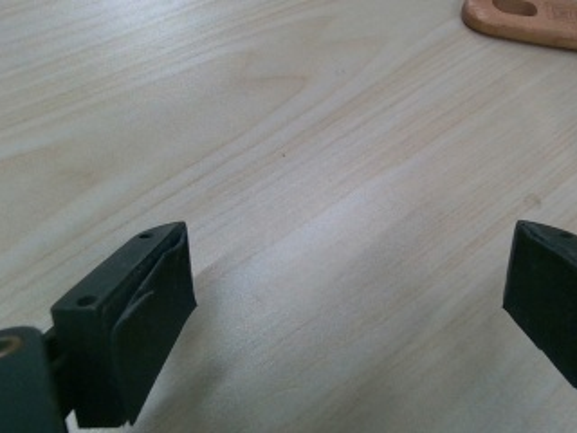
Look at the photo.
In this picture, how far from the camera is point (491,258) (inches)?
4.9 in
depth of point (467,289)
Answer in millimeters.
119 mm
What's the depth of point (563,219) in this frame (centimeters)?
13.1 cm
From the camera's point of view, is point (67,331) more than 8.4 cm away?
no
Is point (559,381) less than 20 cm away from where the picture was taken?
yes
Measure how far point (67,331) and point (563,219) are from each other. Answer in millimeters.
149 mm
